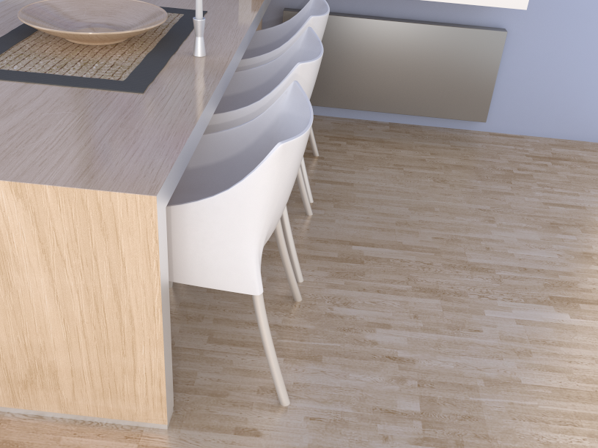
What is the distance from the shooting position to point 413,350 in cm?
208

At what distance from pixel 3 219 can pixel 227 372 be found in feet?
2.66

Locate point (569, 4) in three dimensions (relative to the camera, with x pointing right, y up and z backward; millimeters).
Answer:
(1383, 1121, -3316)

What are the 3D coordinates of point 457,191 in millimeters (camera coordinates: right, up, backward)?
(745, 153, -3048)

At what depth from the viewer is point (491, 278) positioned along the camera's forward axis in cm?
246

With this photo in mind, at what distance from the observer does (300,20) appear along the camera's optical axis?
2909 mm

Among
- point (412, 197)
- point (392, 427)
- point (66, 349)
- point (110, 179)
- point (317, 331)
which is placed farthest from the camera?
point (412, 197)

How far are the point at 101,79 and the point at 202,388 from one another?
0.95 m

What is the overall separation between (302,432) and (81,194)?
88 centimetres

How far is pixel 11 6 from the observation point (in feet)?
8.39

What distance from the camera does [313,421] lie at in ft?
5.92

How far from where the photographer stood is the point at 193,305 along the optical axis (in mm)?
2194

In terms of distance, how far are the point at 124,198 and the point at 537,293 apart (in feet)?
5.39

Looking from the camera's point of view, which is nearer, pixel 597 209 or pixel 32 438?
pixel 32 438

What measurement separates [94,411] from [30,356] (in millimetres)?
229

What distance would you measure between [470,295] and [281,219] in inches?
29.4

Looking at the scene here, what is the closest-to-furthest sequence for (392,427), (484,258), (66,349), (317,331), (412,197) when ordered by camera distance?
(66,349)
(392,427)
(317,331)
(484,258)
(412,197)

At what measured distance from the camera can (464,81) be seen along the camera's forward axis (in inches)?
137

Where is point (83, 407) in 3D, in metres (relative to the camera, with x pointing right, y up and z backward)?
(-0.57, -0.49, -1.72)

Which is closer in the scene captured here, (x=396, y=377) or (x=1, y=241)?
(x=1, y=241)

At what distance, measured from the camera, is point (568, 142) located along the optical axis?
144 inches

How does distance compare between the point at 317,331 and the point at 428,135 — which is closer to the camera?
the point at 317,331

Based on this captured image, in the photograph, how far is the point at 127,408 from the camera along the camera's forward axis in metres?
1.71
